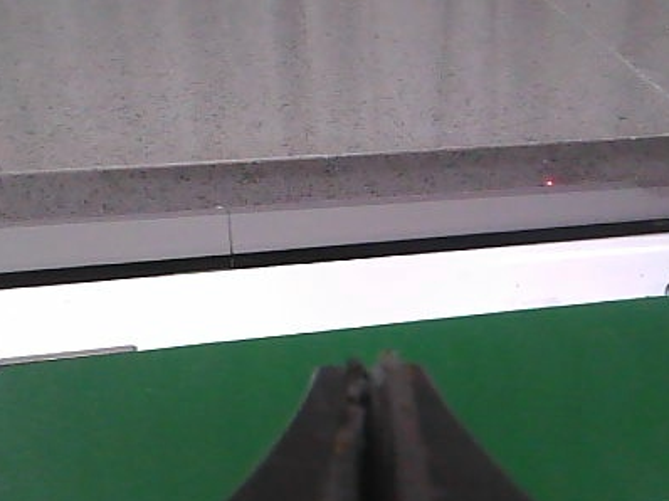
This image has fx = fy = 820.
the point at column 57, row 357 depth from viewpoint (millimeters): 458
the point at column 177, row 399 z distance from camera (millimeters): 430
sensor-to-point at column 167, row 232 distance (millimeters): 636
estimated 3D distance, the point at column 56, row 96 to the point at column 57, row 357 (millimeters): 320
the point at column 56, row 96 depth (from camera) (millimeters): 703
